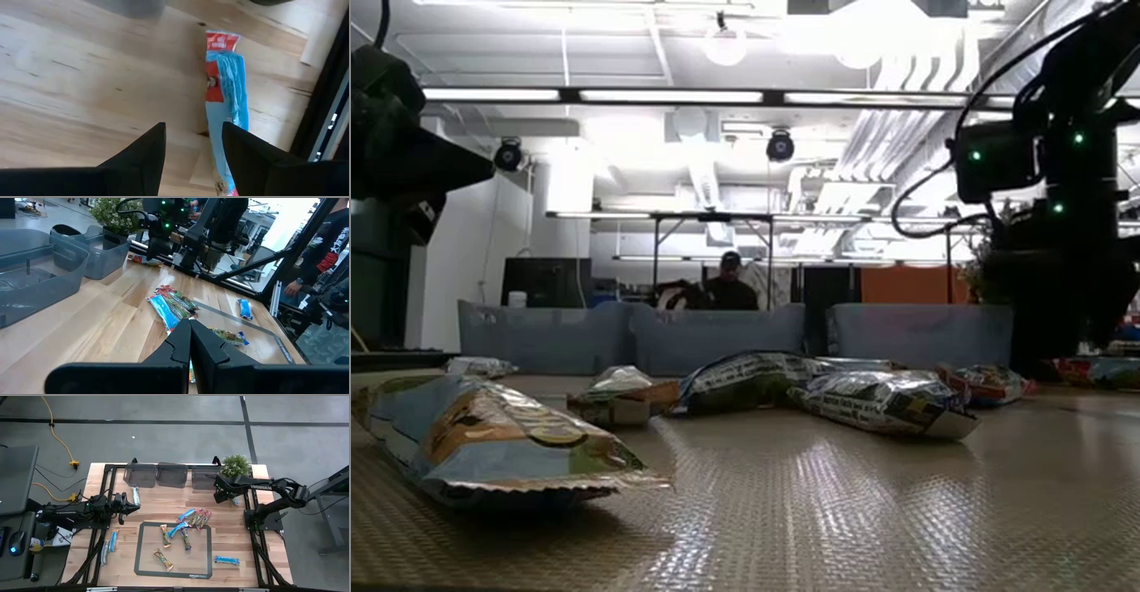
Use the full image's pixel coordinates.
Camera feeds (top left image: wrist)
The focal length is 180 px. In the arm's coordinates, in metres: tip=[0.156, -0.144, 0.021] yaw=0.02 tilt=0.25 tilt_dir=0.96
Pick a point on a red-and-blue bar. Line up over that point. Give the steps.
Red-and-blue bar: pixel (223, 98)
Where the gripper would land: (183, 113)
Gap right in the image ≈ 0.025 m
Gap up in the image ≈ 0.016 m
Image right, in the arm's axes = (cos(yaw), sin(yaw)) = (cos(0.02), sin(0.02)) = (1.000, 0.020)
Image up, in the arm's axes = (-sin(yaw), cos(yaw)) = (-0.020, 1.000)
Move = gap right × image right + gap up × image up = 0.025 × (1.000, 0.020) + 0.016 × (-0.020, 1.000) = (0.025, 0.017) m
New position = tip + move = (0.156, -0.144) + (0.025, 0.017) = (0.181, -0.127) m
Distance to move = √(0.025² + 0.017²) = 0.030 m
Already lined up (within 0.02 m)? 0.030 ≥ 0.02, so no
